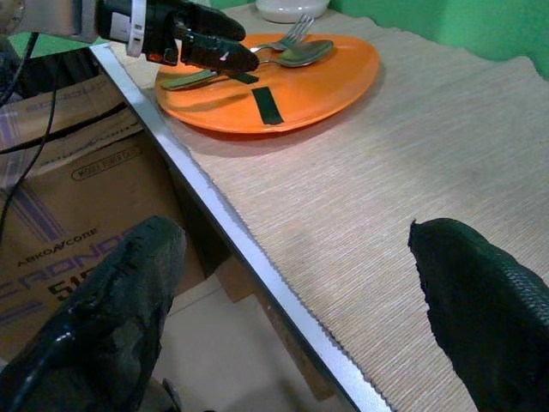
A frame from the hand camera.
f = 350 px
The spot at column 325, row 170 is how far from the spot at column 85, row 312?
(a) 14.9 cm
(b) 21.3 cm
b
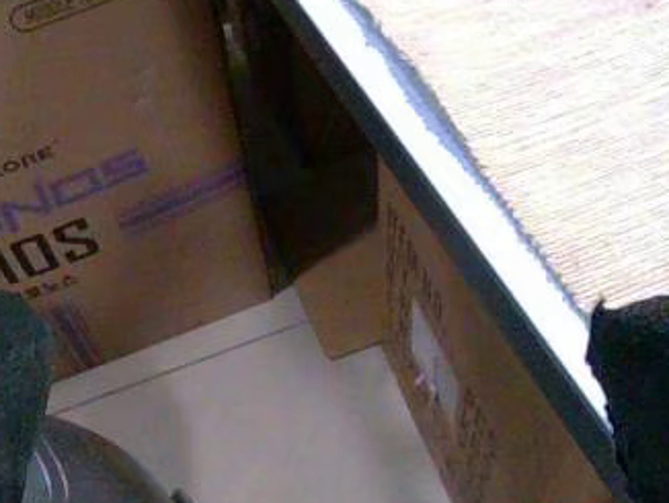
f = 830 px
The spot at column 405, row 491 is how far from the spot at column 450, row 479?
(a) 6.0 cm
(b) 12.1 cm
a
